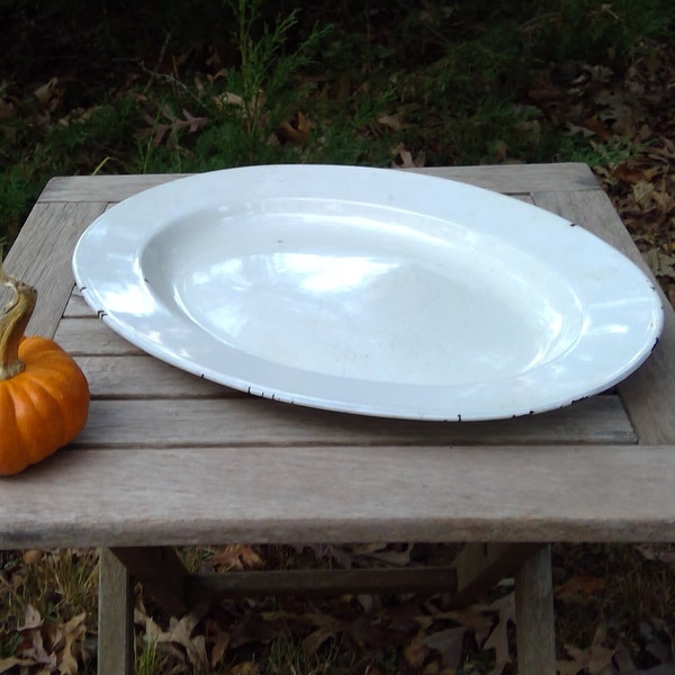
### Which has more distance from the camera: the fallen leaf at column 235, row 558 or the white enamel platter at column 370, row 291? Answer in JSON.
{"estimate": "fallen leaf"}

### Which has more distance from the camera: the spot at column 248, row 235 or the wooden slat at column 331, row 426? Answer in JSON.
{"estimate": "spot at column 248, row 235"}

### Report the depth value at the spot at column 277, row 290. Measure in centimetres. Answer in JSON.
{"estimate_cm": 103.6}

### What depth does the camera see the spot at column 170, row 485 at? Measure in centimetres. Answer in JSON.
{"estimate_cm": 87.5}

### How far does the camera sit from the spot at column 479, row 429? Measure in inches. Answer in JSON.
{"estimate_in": 36.2}

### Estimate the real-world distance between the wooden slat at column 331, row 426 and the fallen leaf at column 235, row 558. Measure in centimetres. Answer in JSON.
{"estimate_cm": 64.4}

